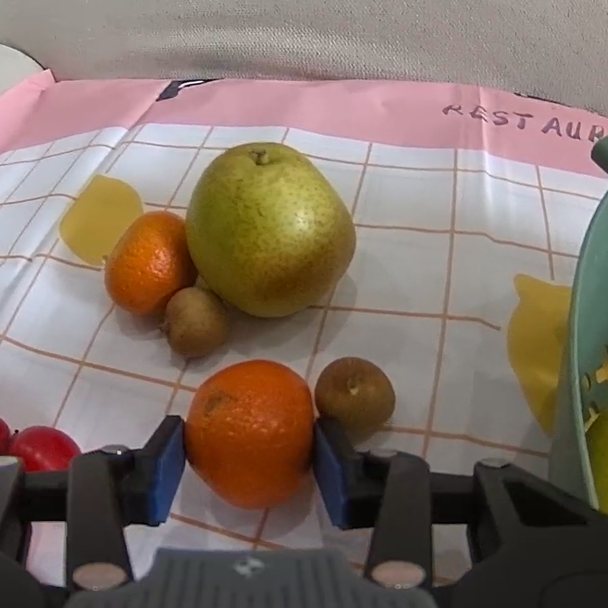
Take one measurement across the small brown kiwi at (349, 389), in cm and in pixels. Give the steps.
Physical size ≈ 2.7 cm
Opposite edges: (325, 367), (385, 423)
Size in pixels = √((385 - 325)² + (423 - 367)²) = 82 px
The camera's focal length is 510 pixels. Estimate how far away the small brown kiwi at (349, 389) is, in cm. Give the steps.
Distance = focal length × physical size / size in pixels = 510 × 2.7 / 82 = 16.8 cm
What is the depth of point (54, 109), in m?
0.403
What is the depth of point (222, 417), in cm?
12.6
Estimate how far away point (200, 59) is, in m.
0.391
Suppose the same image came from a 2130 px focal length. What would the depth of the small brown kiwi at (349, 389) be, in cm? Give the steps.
Distance = focal length × physical size / size in pixels = 2130 × 2.7 / 82 = 70.1 cm
